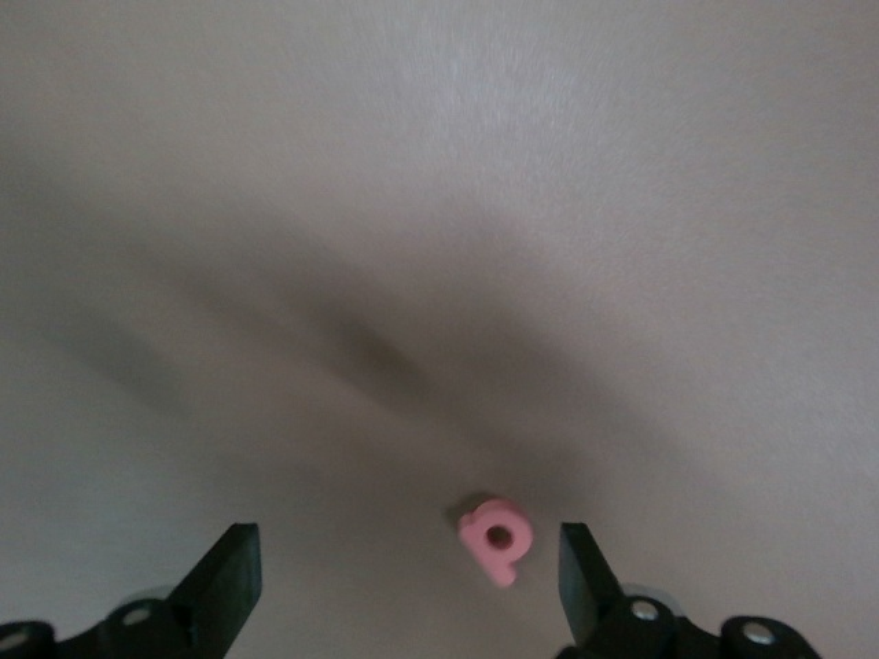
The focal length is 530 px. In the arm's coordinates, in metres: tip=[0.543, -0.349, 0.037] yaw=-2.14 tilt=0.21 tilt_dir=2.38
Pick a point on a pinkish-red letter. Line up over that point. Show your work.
Pinkish-red letter: pixel (493, 540)
Spot straight below the gripper: (421, 463)
Error right in the image ≈ 0.028 m
Error up in the image ≈ -0.033 m
Image right, in the arm's axes = (cos(yaw), sin(yaw)) = (cos(-2.14), sin(-2.14)) = (-0.539, -0.842)
Image up, in the arm's axes = (-sin(yaw), cos(yaw)) = (0.842, -0.539)
Move = error right × image right + error up × image up = 0.028 × (-0.539, -0.842) + (-0.033) × (0.842, -0.539) = (-0.043, -0.006) m
Target = tip + move = (0.543, -0.349) + (-0.043, -0.006) = (0.500, -0.355) m
Length of the move = √((-0.043)² + (-0.006)²) = 0.043 m
Lined up to begin with (within 0.02 m)? 0.043 ≥ 0.02, so no
